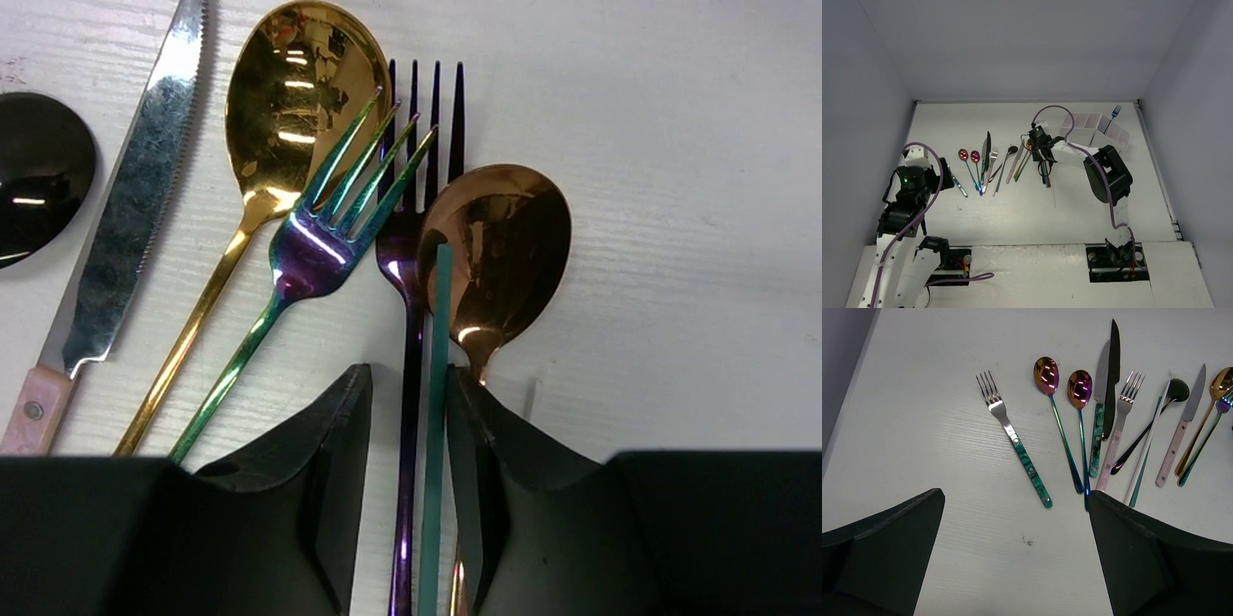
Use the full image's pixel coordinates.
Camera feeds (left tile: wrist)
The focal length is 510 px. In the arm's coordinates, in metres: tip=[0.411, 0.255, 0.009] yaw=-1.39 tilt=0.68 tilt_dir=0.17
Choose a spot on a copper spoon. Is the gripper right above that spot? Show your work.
Copper spoon: at (508, 244)
Spot straight below the gripper: (407, 376)
Error right in the picture ≈ 0.026 m
Error up in the picture ≈ 0.039 m
Picture right, in the arm's axes = (cos(yaw), sin(yaw)) = (cos(-1.39), sin(-1.39)) = (0.180, -0.984)
Picture up, in the arm's axes = (-sin(yaw), cos(yaw)) = (0.984, 0.180)
Move = error right · picture right + error up · picture up = 0.026 · (0.180, -0.984) + 0.039 · (0.984, 0.180) = (0.043, -0.019) m
Target = tip + move = (0.411, 0.255) + (0.043, -0.019) = (0.454, 0.236) m
Distance to move = √(0.043² + (-0.019)²) = 0.047 m
Lined up (within 0.02 m)? 0.047 ≥ 0.02, so no
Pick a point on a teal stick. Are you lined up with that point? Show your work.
Teal stick: at (439, 386)
Spot straight below the gripper: (407, 376)
Error right in the picture ≈ 0.010 m
Error up in the picture ≈ -0.002 m
Picture right, in the arm's axes = (cos(yaw), sin(yaw)) = (cos(-1.39), sin(-1.39)) = (0.180, -0.984)
Picture up, in the arm's axes = (-sin(yaw), cos(yaw)) = (0.984, 0.180)
Move = error right · picture right + error up · picture up = 0.010 · (0.180, -0.984) + (-0.002) · (0.984, 0.180) = (0.000, -0.010) m
Target = tip + move = (0.411, 0.255) + (0.000, -0.010) = (0.411, 0.245) m
Distance to move = √(0.000² + (-0.010)²) = 0.010 m
Lined up (within 0.02 m)? 0.010 < 0.02, so yes
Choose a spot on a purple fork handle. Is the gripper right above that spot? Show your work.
Purple fork handle: at (412, 333)
Spot straight below the gripper: (407, 376)
Error right in the picture ≈ 0.002 m
Error up in the picture ≈ 0.014 m
Picture right, in the arm's axes = (cos(yaw), sin(yaw)) = (cos(-1.39), sin(-1.39)) = (0.180, -0.984)
Picture up, in the arm's axes = (-sin(yaw), cos(yaw)) = (0.984, 0.180)
Move = error right · picture right + error up · picture up = 0.002 · (0.180, -0.984) + 0.014 · (0.984, 0.180) = (0.014, 0.001) m
Target = tip + move = (0.411, 0.255) + (0.014, 0.001) = (0.425, 0.256) m
Distance to move = √(0.014² + 0.001²) = 0.014 m
Lined up (within 0.02 m)? 0.014 < 0.02, so yes
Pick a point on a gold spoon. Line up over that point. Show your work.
Gold spoon: at (291, 90)
Spot straight below the gripper: (407, 376)
Error right in the picture ≈ -0.026 m
Error up in the picture ≈ 0.076 m
Picture right, in the arm's axes = (cos(yaw), sin(yaw)) = (cos(-1.39), sin(-1.39)) = (0.180, -0.984)
Picture up, in the arm's axes = (-sin(yaw), cos(yaw)) = (0.984, 0.180)
Move = error right · picture right + error up · picture up = -0.026 · (0.180, -0.984) + 0.076 · (0.984, 0.180) = (0.070, 0.039) m
Target = tip + move = (0.411, 0.255) + (0.070, 0.039) = (0.481, 0.294) m
Distance to move = √(0.070² + 0.039²) = 0.080 m
Already lined up (within 0.02 m)? 0.080 ≥ 0.02, so no
